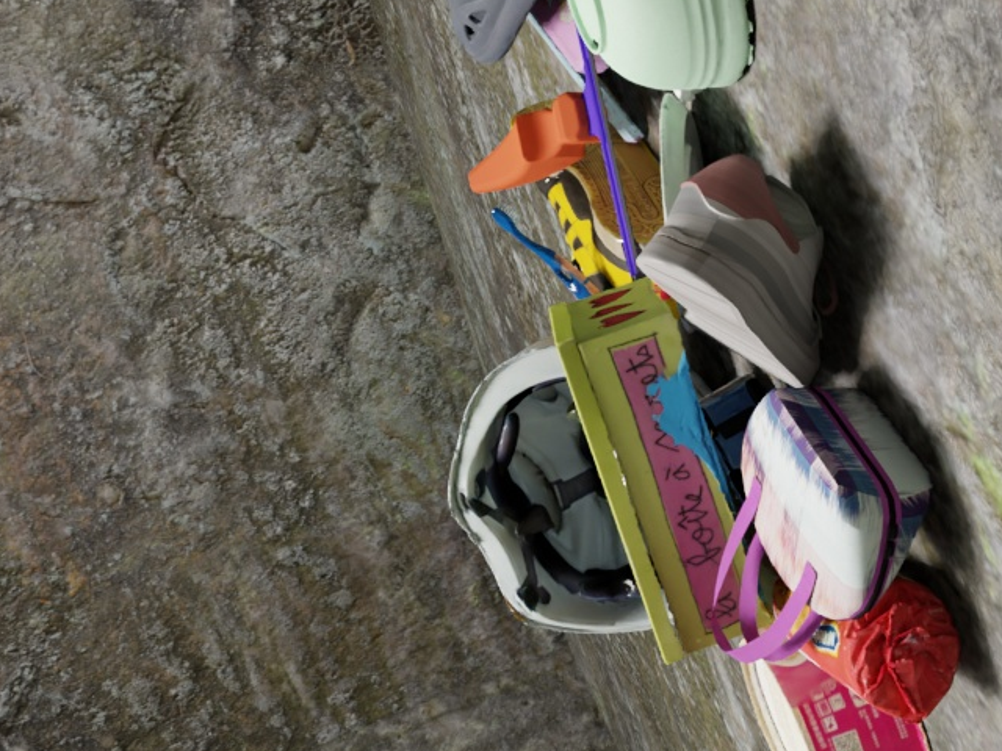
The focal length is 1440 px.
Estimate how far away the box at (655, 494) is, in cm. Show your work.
Edges: (596, 294), (716, 641)
Actual size parallel to the image plane ≈ 23.7 cm
Apparent size = √((716 − 596)² + (641 − 294)²) = 367 px
Depth = focal length × actual size ÷ apparent size = 1440 × 23.7 ÷ 367 = 93.0 cm
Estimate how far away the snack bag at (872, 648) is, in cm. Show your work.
Edges: (822, 625), (932, 712)
Actual size parallel to the image plane ≈ 8.5 cm
Apparent size = √((932 − 822)² + (712 − 625)²) = 140 px
Depth = focal length × actual size ÷ apparent size = 1440 × 8.5 ÷ 140 = 87.4 cm
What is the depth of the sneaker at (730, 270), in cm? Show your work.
Edges: (642, 249), (818, 369)
Actual size parallel to the image plane ≈ 12.2 cm
Apparent size = √((818 − 642)² + (369 − 249)²) = 213 px
Depth = focal length × actual size ÷ apparent size = 1440 × 12.2 ÷ 213 = 82.5 cm
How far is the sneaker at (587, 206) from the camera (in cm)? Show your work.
Edges: (522, 245), (657, 153)
Actual size parallel to the image plane ≈ 13.0 cm
Apparent size = √((657 − 522)² + (245 − 153)²) = 163 px
Depth = focal length × actual size ÷ apparent size = 1440 × 13.0 ÷ 163 = 114.8 cm
